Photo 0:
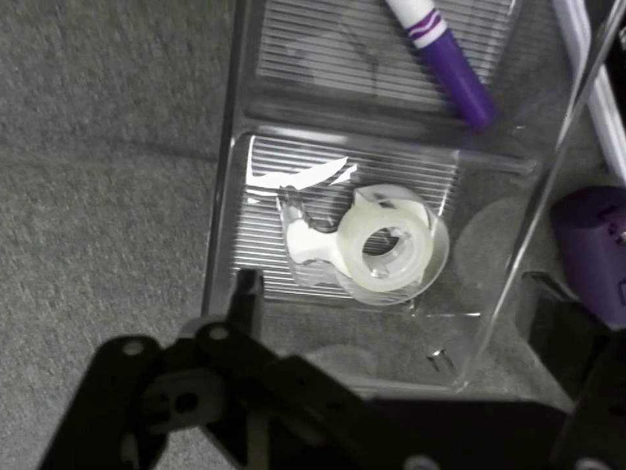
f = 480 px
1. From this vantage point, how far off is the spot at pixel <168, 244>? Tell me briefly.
25.0 centimetres, roughly.
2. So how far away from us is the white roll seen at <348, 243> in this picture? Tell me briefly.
About 25.2 centimetres from the camera.
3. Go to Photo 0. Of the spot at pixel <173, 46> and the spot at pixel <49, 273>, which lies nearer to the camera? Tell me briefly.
Should be the spot at pixel <173, 46>.
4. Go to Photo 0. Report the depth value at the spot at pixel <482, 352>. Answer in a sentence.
I'd estimate 31.6 centimetres.
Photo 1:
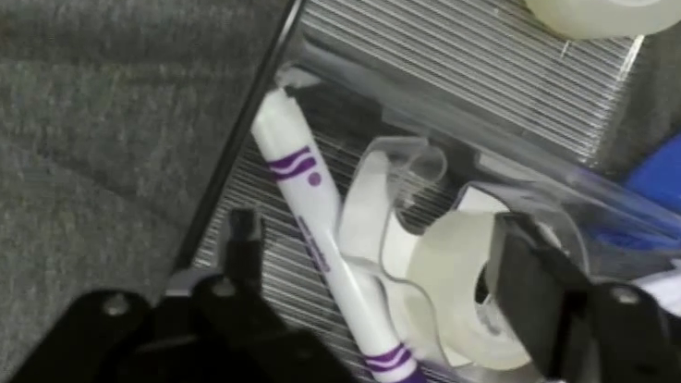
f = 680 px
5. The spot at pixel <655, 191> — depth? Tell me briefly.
Somewhere near 23.9 centimetres.
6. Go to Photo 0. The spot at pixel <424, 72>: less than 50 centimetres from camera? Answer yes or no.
yes
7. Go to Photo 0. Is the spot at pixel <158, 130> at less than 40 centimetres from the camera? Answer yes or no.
yes
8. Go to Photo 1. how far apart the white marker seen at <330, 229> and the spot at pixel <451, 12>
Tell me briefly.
Straight line: 7.9 centimetres.
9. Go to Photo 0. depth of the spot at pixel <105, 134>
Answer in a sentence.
I'd say 22.2 centimetres.
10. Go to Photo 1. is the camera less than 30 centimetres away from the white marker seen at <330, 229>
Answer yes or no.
yes
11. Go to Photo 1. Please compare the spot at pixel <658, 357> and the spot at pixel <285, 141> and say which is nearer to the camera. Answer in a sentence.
The spot at pixel <658, 357> is nearer.
